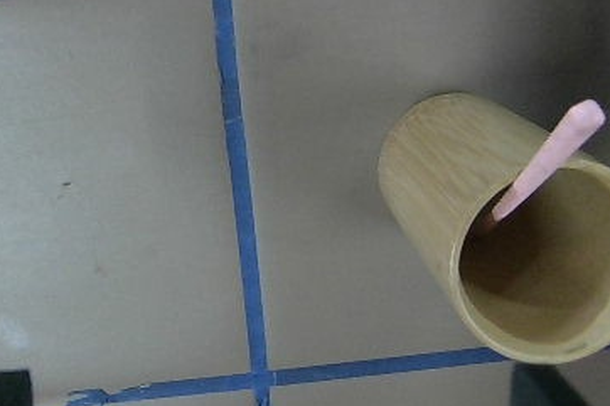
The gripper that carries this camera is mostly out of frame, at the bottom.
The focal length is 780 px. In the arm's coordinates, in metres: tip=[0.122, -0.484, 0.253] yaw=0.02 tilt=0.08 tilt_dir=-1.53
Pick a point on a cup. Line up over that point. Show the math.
Cup: pixel (548, 287)
Spot straight below the gripper: (232, 131)
Error right in the picture ≈ 0.137 m
Error up in the picture ≈ -0.056 m
Picture right, in the arm's axes = (cos(yaw), sin(yaw)) = (cos(0.02), sin(0.02)) = (1.000, 0.020)
Picture up, in the arm's axes = (-sin(yaw), cos(yaw)) = (-0.020, 1.000)
Move = error right × picture right + error up × picture up = 0.137 × (1.000, 0.020) + (-0.056) × (-0.020, 1.000) = (0.138, -0.053) m
Goal = tip + move = (0.122, -0.484) + (0.138, -0.053) = (0.260, -0.537) m
Length of the move = √(0.138² + (-0.053)²) = 0.148 m
Lined up before the move (within 0.02 m)? 0.148 ≥ 0.02, so no
